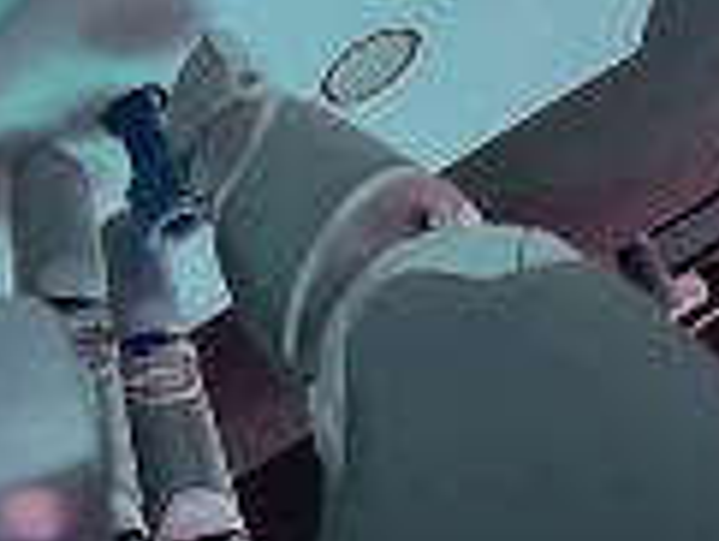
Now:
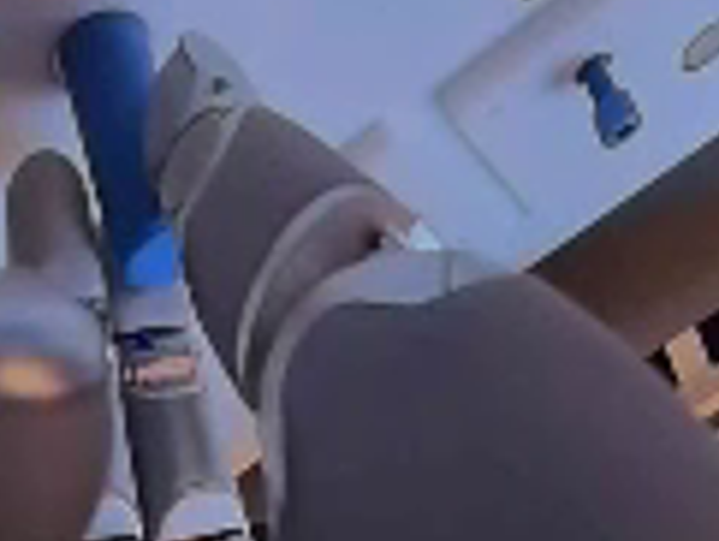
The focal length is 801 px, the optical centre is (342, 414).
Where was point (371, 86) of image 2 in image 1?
out of view
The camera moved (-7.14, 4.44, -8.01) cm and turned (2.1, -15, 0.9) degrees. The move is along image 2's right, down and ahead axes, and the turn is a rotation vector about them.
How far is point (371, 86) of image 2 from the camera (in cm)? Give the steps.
In image 1: out of view, so can't triangulate
Estimated depth ≈ 19.5 cm
